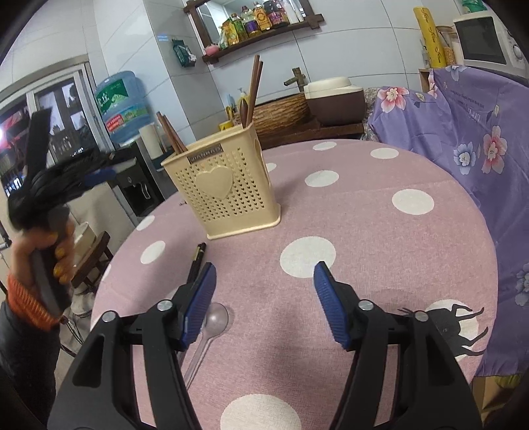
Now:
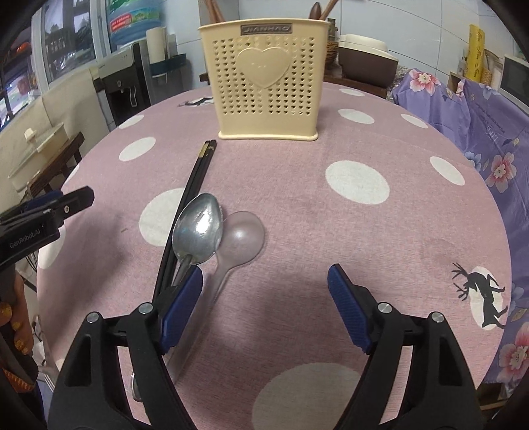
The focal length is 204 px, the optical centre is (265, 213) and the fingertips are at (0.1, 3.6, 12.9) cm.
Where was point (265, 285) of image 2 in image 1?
[230, 347]
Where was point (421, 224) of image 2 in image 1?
[363, 281]
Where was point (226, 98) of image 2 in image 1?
[201, 211]
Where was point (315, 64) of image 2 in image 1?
[250, 168]
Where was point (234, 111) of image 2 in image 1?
[211, 218]
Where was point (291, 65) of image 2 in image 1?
[234, 176]
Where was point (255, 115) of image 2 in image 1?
[226, 218]
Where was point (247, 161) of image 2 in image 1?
[225, 259]
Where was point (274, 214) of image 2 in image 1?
[239, 300]
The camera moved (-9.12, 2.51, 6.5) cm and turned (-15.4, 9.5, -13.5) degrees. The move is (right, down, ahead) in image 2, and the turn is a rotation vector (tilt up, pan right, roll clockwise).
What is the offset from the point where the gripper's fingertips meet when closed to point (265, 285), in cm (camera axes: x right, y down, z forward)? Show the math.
Match in image 1: (230, 347)
Lens distortion: too large to triangulate
Depth ≈ 12.6 cm
Right of the camera ≈ 0.0 cm
Down from the camera ≈ 4.7 cm
From the fingertips = (right, down, depth) - fingertips = (0.0, 4.7, 12.6) - (0.1, 3.6, 12.9) = (-0.1, 1.1, -0.3) cm
Between the fingers? yes
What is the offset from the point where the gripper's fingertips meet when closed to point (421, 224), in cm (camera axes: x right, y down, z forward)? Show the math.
Match in image 1: (363, 281)
Lens distortion: too large to triangulate
Depth ≈ 15.1 cm
Right of the camera ≈ 14.8 cm
Down from the camera ≈ 1.1 cm
From the fingertips = (right, down, depth) - fingertips = (14.8, 1.1, 15.1) - (0.1, 3.6, 12.9) = (14.7, -2.5, 2.2) cm
Between the fingers? no
